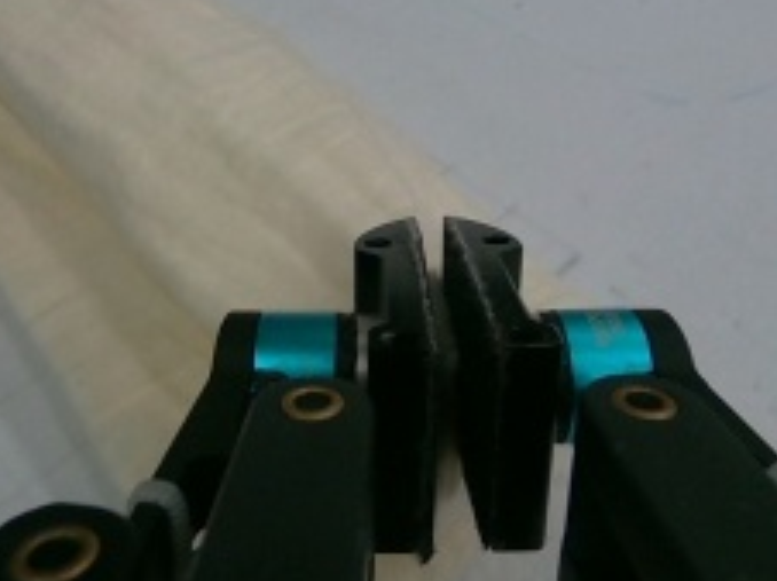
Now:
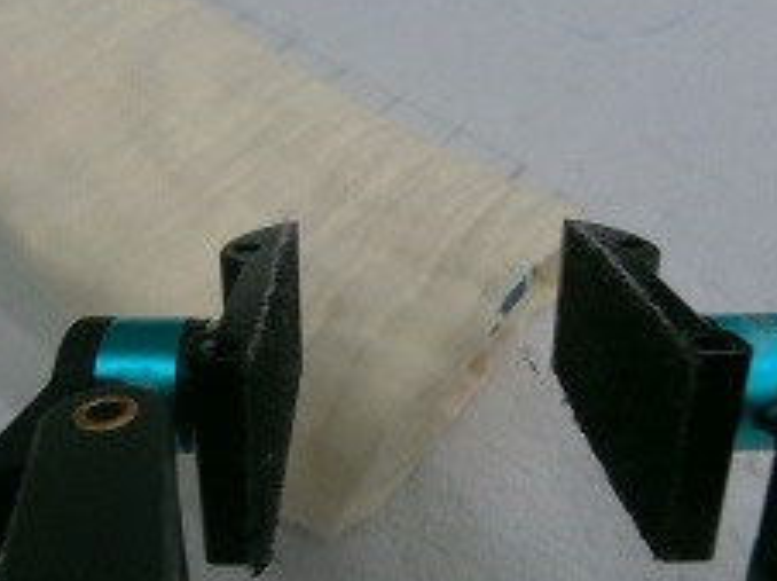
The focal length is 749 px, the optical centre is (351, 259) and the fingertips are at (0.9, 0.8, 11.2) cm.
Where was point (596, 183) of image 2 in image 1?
[659, 280]
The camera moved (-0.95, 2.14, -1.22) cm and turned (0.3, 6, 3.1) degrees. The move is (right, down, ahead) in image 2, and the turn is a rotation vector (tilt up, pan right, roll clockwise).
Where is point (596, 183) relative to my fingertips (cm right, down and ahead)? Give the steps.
Match in image 1: (659, 280)
Lens distortion: small
Corrected for the turn = (659, 280) rotated by (-0.3, -6, -3.1) degrees = (572, 269)
Disparity in y = 269 - 183 = 86 px
Pixels from centre = 269 - 259 = 10 px
Depth = (focal length · move down - pixels from centre · move ahead) / disparity = (749 · 2.14 - 10 · (-1.22)) / 86 = (1602.86 - (-12.2)) / 86 = 1615.06 / 86 = 18.8 cm
Right of the camera = (x - centre x) · depth / focal length = (596 - 351) · 18.8 / 749 = 6.1 cm
Down from the camera = (y - centre y) · depth / focal length = (183 - 259) · 18.8 / 749 = -1.9 cm
From the fingertips = (right, down, depth) - fingertips = (6.1, -1.9, 18.8) - (0.9, 0.8, 11.2) = (5.2, -2.7, 7.6) cm
Between the fingers? no
